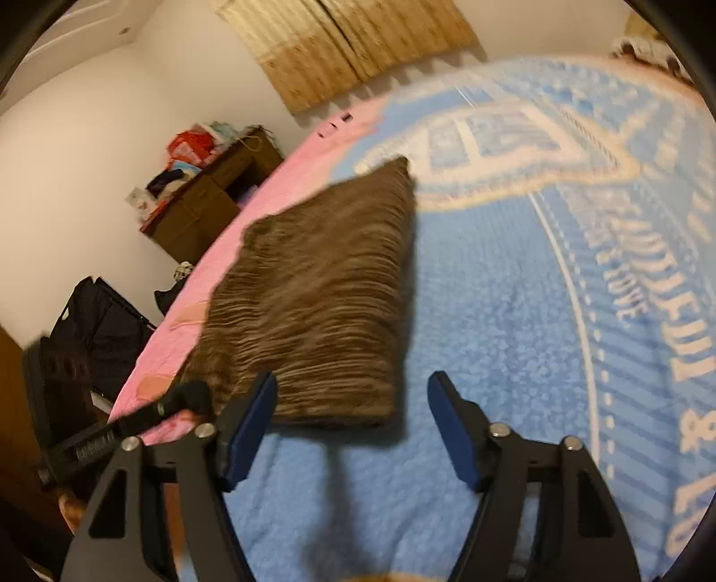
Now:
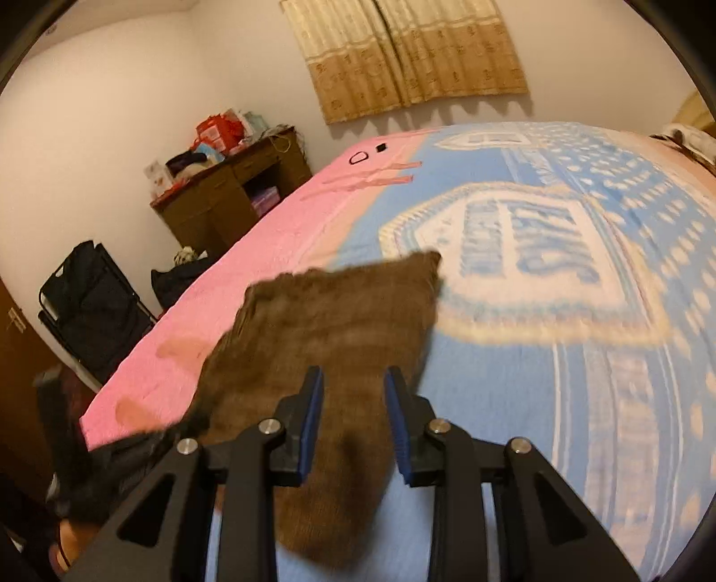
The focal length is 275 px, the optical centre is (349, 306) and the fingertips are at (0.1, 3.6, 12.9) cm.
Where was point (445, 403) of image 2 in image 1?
[441, 254]
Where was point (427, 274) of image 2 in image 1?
[399, 169]
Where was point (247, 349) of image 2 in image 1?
[251, 272]
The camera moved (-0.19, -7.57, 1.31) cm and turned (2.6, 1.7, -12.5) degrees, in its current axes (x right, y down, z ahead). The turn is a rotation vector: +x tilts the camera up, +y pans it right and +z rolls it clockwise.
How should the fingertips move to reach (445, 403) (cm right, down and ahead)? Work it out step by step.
Match in image 1: (441, 254)
Lens distortion: too large to triangulate
Depth by eye ~ 16.5 cm
Right of the camera ~ 6.3 cm
Down from the camera ~ 6.3 cm
Offset = (right, down, depth) - fingertips = (6.3, 6.3, 16.5) - (0.1, 3.6, 12.9) = (6.2, 2.7, 3.6) cm
Is that point where the fingertips would close? no
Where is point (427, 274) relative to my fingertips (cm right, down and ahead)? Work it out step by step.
Match in image 1: (399, 169)
Lens distortion: too large to triangulate
Depth by eye ~ 22.6 cm
Right of the camera ~ 6.6 cm
Down from the camera ~ -2.7 cm
Offset = (right, down, depth) - fingertips = (6.6, -2.7, 22.6) - (0.1, 3.6, 12.9) = (6.5, -6.3, 9.7) cm
Is that point where the fingertips would close? no
